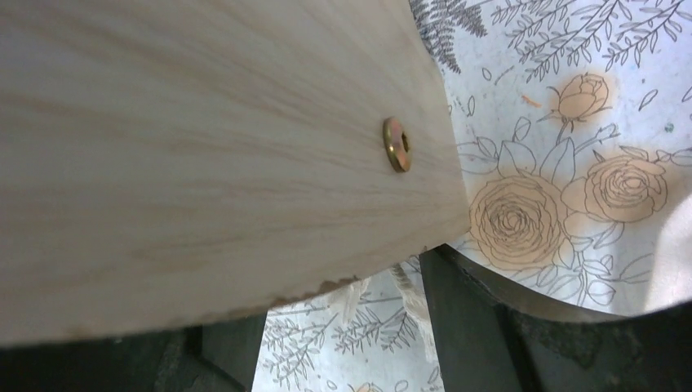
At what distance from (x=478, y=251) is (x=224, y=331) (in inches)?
4.49

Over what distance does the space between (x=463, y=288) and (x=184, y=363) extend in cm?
6.7

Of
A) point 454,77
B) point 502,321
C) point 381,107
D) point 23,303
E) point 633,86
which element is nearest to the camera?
point 23,303

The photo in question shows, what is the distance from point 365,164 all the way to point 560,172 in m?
0.098

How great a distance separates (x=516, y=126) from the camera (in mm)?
153

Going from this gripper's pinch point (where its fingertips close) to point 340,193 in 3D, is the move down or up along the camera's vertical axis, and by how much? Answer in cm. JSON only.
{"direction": "up", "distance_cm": 2.0}

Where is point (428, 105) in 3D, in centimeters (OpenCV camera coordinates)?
(3.2, -3.8, 14.1)

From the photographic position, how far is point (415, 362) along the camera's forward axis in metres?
0.170

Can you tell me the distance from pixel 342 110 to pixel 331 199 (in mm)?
25

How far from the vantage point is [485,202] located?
0.519 ft

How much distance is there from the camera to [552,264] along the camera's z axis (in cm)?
14.6

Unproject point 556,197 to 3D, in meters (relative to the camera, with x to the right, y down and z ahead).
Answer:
(0.086, -0.001, 0.146)

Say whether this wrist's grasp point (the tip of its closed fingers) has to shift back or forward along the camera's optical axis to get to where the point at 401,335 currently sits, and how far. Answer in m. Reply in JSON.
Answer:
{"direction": "forward", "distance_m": 0.024}

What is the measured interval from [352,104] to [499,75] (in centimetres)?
9.7

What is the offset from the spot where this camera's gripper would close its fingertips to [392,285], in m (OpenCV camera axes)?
(0.022, 0.024, 0.027)

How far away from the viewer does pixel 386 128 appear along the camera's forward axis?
10.4cm

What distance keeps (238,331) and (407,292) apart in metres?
0.094

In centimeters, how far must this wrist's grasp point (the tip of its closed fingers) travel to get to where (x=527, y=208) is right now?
7.9

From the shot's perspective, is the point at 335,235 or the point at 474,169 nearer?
the point at 335,235

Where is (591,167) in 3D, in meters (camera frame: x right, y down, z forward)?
(0.098, -0.013, 0.141)

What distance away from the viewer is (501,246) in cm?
15.5

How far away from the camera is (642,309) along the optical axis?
133mm

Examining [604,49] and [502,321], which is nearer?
[502,321]

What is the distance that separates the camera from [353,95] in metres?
0.095

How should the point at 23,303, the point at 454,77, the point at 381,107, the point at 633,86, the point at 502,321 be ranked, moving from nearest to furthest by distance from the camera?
the point at 23,303
the point at 502,321
the point at 381,107
the point at 633,86
the point at 454,77

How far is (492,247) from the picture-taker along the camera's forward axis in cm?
15.6

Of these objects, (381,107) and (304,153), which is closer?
(304,153)
